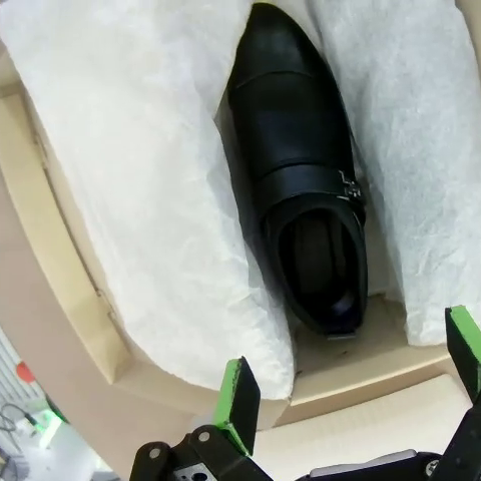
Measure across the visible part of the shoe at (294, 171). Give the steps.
Real size: about 7.3 cm
Edges: (251, 183), (352, 156)
Size in pixels = sqrt((352 - 251)^2 + (183 - 156)^2) = 105 px
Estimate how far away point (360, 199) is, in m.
0.25
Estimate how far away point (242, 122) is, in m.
0.24
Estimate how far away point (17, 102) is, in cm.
25.6
